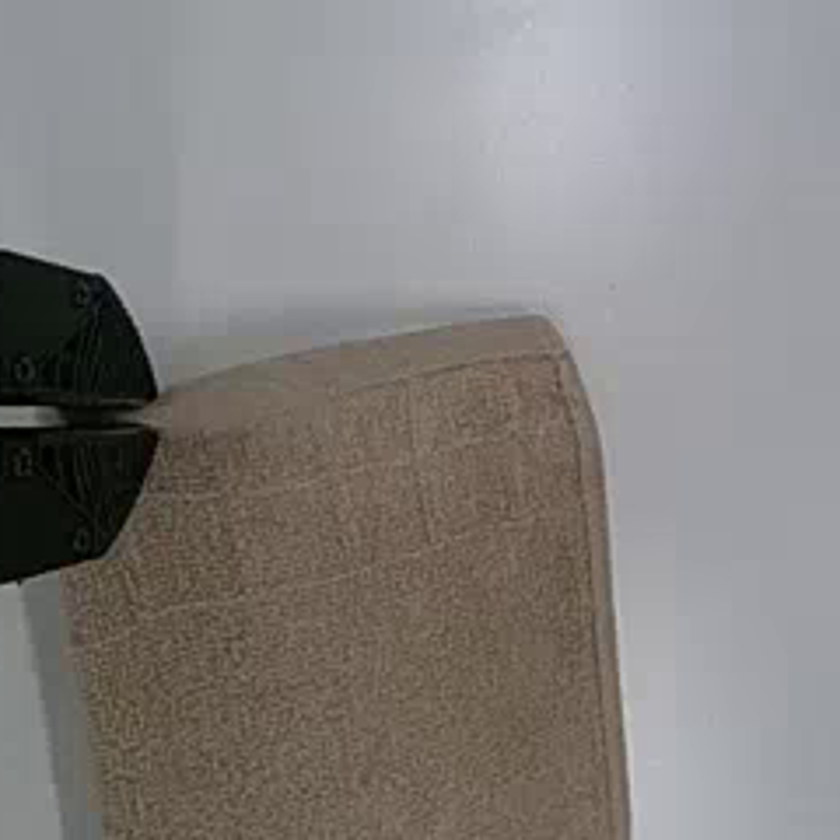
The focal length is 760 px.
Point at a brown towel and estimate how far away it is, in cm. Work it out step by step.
Location: (344, 631)
Endpoints: (72, 617), (606, 576)
Span in the image = √((606 - 72)² + (617 - 576)²) = 536 px
True span ≈ 17.1 cm
Depth = focal length · true span / span in the image = 760 · 17.1 / 536 = 24.2 cm
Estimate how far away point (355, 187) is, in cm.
23.2
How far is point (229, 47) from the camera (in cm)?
21.4
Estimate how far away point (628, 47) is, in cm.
27.1
